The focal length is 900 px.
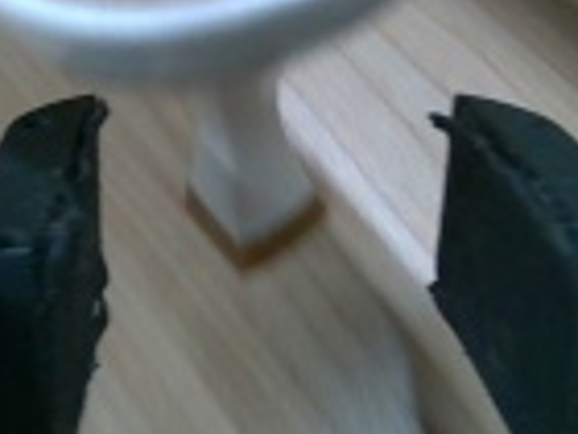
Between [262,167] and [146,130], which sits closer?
[262,167]

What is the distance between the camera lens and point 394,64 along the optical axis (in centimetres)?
14.6

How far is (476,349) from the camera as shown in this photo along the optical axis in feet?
0.326

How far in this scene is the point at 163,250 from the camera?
13.1 centimetres

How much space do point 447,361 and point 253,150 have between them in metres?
0.040

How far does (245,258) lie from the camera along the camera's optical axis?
12.9cm

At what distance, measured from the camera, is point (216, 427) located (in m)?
0.118

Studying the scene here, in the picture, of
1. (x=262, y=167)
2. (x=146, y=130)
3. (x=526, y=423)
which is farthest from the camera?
(x=146, y=130)

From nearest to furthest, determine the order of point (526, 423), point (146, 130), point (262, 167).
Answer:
point (526, 423)
point (262, 167)
point (146, 130)

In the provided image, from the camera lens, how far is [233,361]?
0.123 m

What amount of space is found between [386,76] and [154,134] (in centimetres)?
3.8

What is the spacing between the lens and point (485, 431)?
117mm

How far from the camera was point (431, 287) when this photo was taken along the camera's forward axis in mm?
125

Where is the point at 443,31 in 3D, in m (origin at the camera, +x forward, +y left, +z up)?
(0.149, -0.025, 0.031)

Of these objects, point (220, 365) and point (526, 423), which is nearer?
point (526, 423)

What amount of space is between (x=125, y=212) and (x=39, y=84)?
3.1 cm

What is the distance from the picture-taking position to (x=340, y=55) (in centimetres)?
14.7

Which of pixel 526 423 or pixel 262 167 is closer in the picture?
pixel 526 423

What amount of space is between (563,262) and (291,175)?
58mm

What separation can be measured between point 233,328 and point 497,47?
6.3 centimetres

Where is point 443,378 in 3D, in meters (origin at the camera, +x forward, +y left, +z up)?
(0.121, -0.019, -0.020)

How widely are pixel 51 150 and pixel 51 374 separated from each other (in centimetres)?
2.2

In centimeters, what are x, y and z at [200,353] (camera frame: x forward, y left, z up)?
(12.3, 1.2, -1.8)
